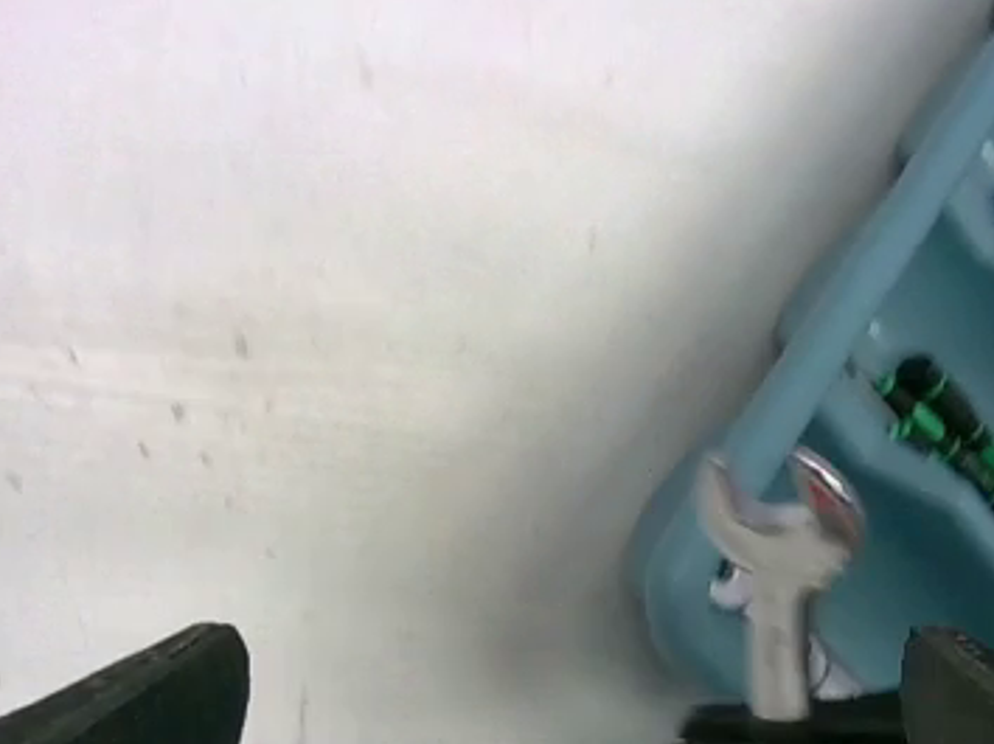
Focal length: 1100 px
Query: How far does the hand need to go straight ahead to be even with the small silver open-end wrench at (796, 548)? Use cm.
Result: approx. 8.2 cm
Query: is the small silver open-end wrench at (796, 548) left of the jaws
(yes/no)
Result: no
